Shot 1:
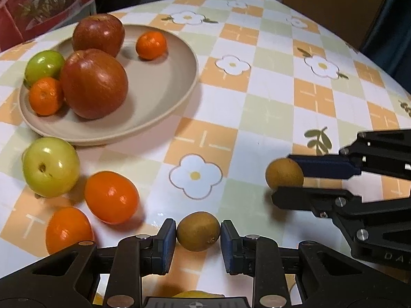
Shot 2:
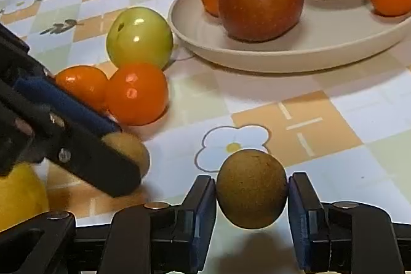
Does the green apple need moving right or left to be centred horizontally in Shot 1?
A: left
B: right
B
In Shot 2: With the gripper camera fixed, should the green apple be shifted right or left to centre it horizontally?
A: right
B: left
A
